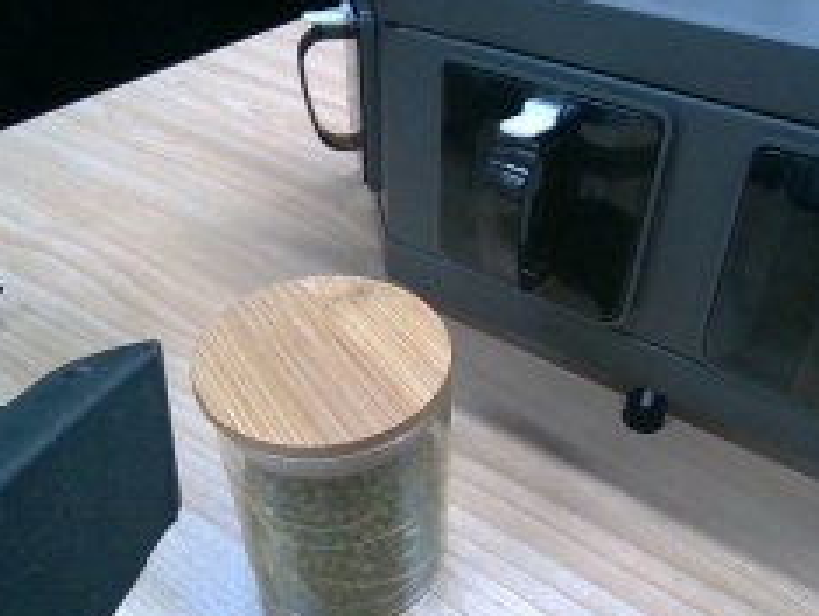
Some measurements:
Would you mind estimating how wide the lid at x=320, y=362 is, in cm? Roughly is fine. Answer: 6 cm wide.
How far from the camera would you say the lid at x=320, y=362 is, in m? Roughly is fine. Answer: That's 0.19 m.
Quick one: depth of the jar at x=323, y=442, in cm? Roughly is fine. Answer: It's 17 cm away.
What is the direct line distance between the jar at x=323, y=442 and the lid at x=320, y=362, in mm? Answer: 27 mm
